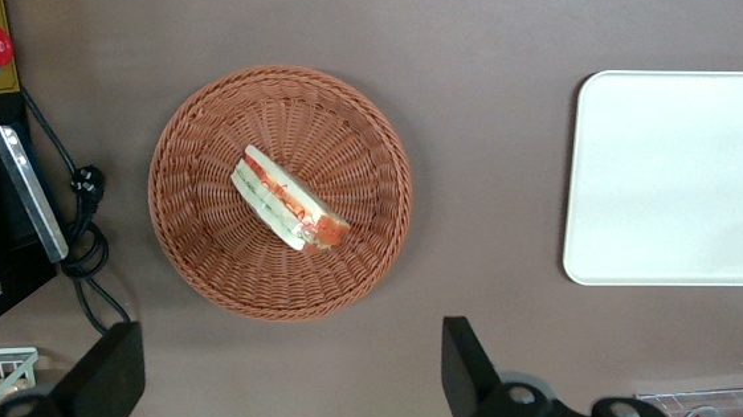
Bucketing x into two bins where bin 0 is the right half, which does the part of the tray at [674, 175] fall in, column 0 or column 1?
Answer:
Column 0
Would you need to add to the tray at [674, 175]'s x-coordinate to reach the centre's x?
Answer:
No
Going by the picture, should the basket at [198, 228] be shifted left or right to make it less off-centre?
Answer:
Right
